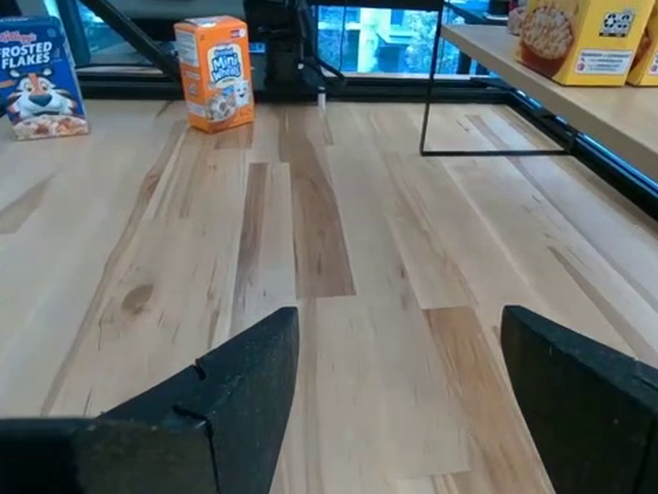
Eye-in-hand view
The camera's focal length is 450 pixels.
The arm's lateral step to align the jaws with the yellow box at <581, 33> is 0.118 m right.
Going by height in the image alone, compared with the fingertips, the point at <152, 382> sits lower.
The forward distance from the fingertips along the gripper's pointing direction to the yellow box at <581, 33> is 0.192 m.
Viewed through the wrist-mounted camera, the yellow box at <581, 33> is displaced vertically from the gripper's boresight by 0.082 m up.
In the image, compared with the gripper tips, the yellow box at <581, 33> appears higher.
